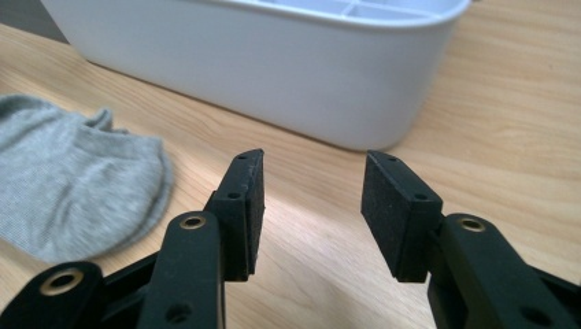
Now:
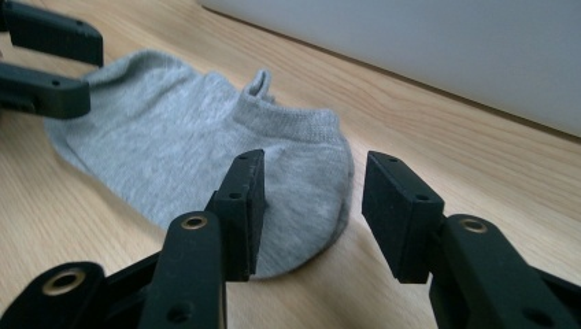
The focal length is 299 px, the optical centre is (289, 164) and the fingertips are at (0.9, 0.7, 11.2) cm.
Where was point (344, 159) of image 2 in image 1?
[158, 170]
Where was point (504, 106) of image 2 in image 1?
[302, 127]
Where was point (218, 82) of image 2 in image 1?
[76, 120]
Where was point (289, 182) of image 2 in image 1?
[112, 187]
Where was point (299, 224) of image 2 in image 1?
[110, 216]
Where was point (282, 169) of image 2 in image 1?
[108, 178]
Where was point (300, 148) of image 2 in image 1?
[126, 163]
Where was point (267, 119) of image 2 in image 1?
[99, 143]
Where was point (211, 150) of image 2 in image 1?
[53, 169]
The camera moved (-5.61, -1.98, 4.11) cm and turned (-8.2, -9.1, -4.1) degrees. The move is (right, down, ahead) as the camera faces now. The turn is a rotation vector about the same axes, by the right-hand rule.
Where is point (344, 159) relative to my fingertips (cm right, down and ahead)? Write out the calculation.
Same point in image 1: (158, 170)
Lens distortion: small
Without the rotation = (158, 170) rotated by (8.2, 9.1, 4.1) degrees = (212, 120)
Disparity in x = 212 - 344 = -132 px
Pixels from centre = 212 - 289 = -77 px
Depth = (focal length · move right - pixels from centre · move ahead) / disparity = (299 · (-5.61) - (-77) · 4.11) / (-132) = (-1677.39 - (-316.47)) / (-132) = -1360.92 / (-132) = 10.3 cm
Right of the camera = (x - centre x) · depth / focal length = (344 - 289) · 10.3 / 299 = 1.9 cm
Down from the camera = (y - centre y) · depth / focal length = (159 - 164) · 10.3 / 299 = -0.2 cm
From the fingertips = (right, down, depth) - fingertips = (1.9, -0.2, 10.3) - (0.9, 0.7, 11.2) = (1.0, -0.9, -0.9) cm
Between the fingers? maybe
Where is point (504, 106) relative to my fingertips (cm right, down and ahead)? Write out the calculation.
Same point in image 1: (302, 127)
Lens distortion: small
Without the rotation = (302, 127) rotated by (8.2, 9.1, 4.1) degrees = (356, 84)
Disparity in x = 356 - 504 = -148 px
Pixels from centre = 356 - 289 = 67 px
Depth = (focal length · move right - pixels from centre · move ahead) / disparity = (299 · (-5.61) - 67 · 4.11) / (-148) = (-1677.39 - 275.37) / (-148) = -1952.76 / (-148) = 13.2 cm
Right of the camera = (x - centre x) · depth / focal length = (504 - 289) · 13.2 / 299 = 9.5 cm
Down from the camera = (y - centre y) · depth / focal length = (106 - 164) · 13.2 / 299 = -2.6 cm
From the fingertips = (right, down, depth) - fingertips = (9.5, -2.6, 13.2) - (0.9, 0.7, 11.2) = (8.6, -3.3, 2.0) cm
Between the fingers? no
